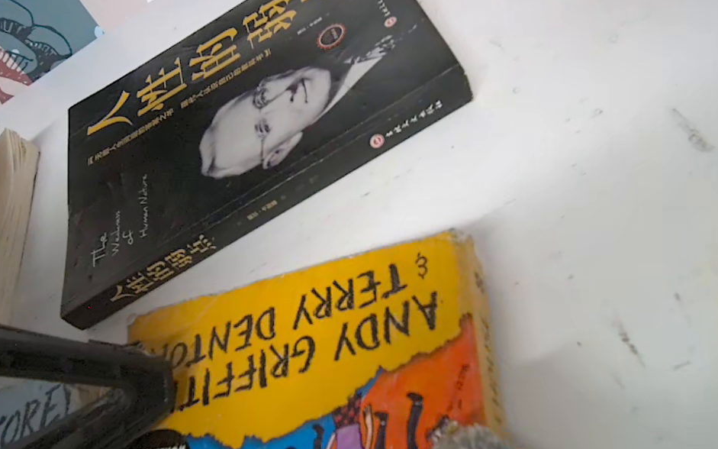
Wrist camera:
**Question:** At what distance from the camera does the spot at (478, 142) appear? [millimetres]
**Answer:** 171 mm

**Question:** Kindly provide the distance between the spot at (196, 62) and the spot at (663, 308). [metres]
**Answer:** 0.225 m

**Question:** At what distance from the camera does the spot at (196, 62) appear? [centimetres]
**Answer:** 25.9 cm

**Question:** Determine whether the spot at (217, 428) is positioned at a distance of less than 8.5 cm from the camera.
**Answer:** Nope

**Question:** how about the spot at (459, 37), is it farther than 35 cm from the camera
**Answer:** Nope

